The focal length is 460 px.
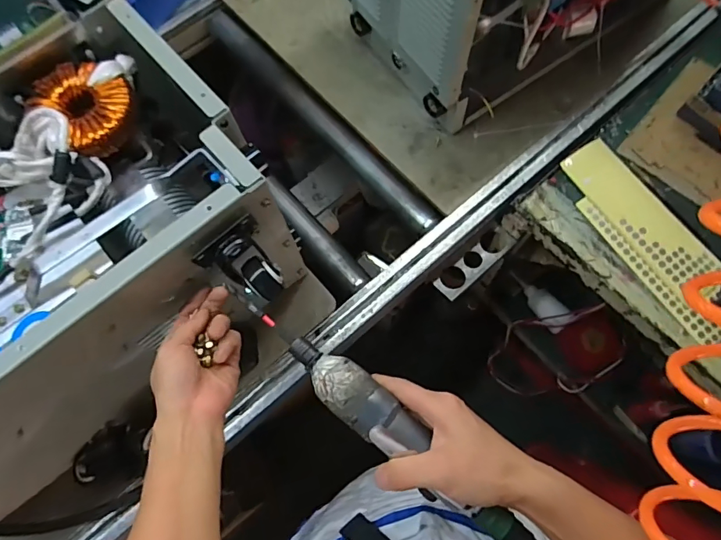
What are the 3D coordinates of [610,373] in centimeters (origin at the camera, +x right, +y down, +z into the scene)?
(51.6, 21.3, 95.4)

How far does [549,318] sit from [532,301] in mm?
56

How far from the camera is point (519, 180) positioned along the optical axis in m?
0.721

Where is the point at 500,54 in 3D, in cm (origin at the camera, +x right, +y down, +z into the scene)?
(22.5, -34.5, 74.3)

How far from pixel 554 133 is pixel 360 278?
0.397 m

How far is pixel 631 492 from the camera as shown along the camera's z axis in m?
0.985

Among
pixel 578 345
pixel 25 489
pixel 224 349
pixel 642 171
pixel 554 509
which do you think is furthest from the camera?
pixel 578 345

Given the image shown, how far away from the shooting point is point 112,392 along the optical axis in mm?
648

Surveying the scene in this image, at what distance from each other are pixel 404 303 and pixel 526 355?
0.355 metres

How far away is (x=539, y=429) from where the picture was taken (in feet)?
3.652

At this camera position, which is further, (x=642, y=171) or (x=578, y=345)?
(x=578, y=345)

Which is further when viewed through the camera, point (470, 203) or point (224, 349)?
point (470, 203)

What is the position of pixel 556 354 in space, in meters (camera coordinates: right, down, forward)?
(0.422, 0.182, 0.996)

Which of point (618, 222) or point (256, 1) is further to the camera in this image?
point (256, 1)

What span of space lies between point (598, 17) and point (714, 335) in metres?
0.499

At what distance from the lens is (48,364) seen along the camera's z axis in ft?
1.929

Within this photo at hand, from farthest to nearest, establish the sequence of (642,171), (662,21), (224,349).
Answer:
(662,21)
(642,171)
(224,349)

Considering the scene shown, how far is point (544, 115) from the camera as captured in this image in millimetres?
784

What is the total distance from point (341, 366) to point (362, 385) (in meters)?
0.023

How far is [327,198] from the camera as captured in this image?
3.213 ft

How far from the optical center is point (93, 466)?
58.6cm

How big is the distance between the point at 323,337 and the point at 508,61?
52.6cm

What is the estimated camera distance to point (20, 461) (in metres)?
0.604
